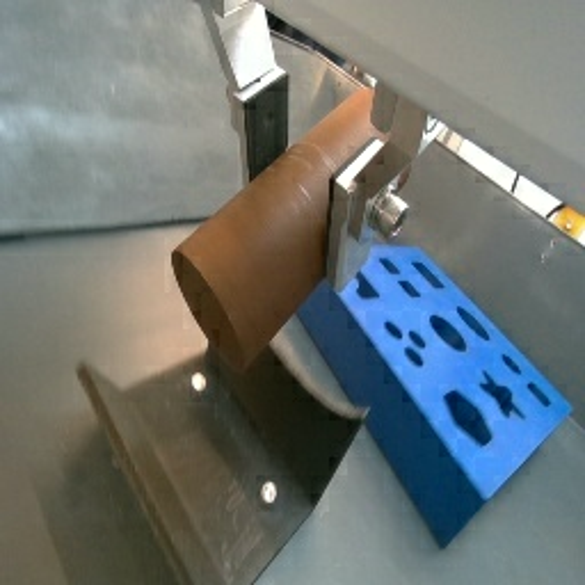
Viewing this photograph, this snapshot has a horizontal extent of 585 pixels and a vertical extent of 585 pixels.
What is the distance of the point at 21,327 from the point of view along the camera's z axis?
0.236 m

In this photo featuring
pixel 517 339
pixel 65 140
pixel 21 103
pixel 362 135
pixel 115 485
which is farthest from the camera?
pixel 517 339

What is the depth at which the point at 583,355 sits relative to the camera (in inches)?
18.60

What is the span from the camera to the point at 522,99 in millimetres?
60

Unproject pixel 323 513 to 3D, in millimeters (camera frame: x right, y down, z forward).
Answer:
(25, 112, 241)

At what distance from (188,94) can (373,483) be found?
0.367 meters

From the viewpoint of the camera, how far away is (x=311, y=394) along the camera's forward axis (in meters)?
0.218

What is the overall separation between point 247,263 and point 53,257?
24.6 centimetres

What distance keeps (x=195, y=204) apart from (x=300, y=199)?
1.008 ft

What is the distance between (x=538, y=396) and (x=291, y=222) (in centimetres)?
38.2

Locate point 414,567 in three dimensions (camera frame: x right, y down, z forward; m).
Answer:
(0.088, 0.141, 0.241)

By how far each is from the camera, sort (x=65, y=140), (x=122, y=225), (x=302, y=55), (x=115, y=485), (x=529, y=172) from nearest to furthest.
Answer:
(x=529, y=172) → (x=115, y=485) → (x=65, y=140) → (x=122, y=225) → (x=302, y=55)

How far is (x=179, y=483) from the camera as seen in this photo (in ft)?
0.677

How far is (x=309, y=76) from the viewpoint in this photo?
60.9 cm

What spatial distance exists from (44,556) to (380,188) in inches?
7.63

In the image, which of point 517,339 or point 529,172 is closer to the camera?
point 529,172

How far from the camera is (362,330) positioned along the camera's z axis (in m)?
0.310

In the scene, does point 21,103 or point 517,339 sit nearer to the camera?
point 21,103

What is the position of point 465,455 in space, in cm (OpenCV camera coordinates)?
(12.9, 8.8, 25.4)

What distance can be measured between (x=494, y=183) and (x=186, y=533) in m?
0.550

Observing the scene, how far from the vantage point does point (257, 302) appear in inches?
4.69

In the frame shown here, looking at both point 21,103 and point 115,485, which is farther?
point 21,103

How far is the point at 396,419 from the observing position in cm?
28.6
